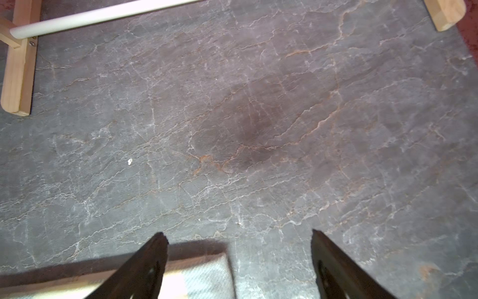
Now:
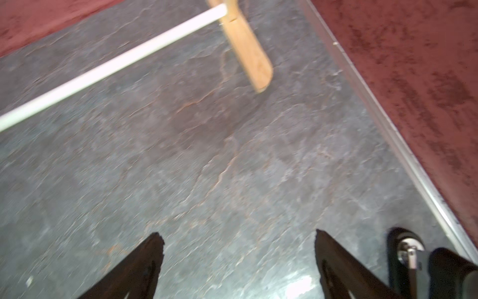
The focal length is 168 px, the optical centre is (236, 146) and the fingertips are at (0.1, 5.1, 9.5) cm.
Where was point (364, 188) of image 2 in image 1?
[476, 180]
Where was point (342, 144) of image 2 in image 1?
[458, 129]
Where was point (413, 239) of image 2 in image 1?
out of view
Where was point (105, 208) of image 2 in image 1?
[205, 121]
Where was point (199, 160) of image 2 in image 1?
[300, 104]
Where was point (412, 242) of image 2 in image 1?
out of view
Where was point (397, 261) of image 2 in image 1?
out of view
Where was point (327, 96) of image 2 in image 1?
[450, 77]
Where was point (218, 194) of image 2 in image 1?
[313, 140]
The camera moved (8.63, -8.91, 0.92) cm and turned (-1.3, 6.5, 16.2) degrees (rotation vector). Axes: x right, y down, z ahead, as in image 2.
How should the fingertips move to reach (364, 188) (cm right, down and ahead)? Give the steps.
Match in image 1: (476, 180)
Lens distortion: small
Without the rotation = (476, 180) rotated by (1.3, -6.5, -16.2) degrees = (425, 115)
Shift in y = 115 - 188 = -73 px
Pixels from centre = 115 - 146 = -31 px
Depth = (focal length · move down - pixels from centre · move ahead) / shift = (168 · (-8.91) - (-31) · 0.92) / (-73) = (-1496.88 - (-28.52)) / (-73) = -1468.36 / (-73) = 20.1 cm
Right of the camera ≈ 15.4 cm
Down from the camera ≈ 4.7 cm
From the fingertips = (right, down, depth) - fingertips = (15.4, 4.7, 20.1) - (0.1, 5.1, 9.5) = (15.3, -0.4, 10.6) cm
Would the fingertips close on that exact spot? no
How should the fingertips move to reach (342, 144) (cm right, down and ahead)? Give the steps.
Match in image 1: (458, 129)
Lens distortion: small
Without the rotation = (458, 129) rotated by (1.3, -6.5, -16.2) degrees = (402, 76)
Shift in y = 76 - 144 = -68 px
Pixels from centre = 76 - 146 = -70 px
Depth = (focal length · move down - pixels from centre · move ahead) / shift = (168 · (-8.91) - (-70) · 0.92) / (-68) = (-1496.88 - (-64.4)) / (-68) = -1432.48 / (-68) = 21.1 cm
Right of the camera = (x - centre x) · depth / focal length = (342 - 236) · 21.1 / 168 = 13.3 cm
Down from the camera = (y - centre y) · depth / focal length = (144 - 146) · 21.1 / 168 = -0.3 cm
From the fingertips = (right, down, depth) - fingertips = (13.3, -0.3, 21.1) - (0.1, 5.1, 9.5) = (13.2, -5.4, 11.6) cm
Would the fingertips close on that exact spot? no
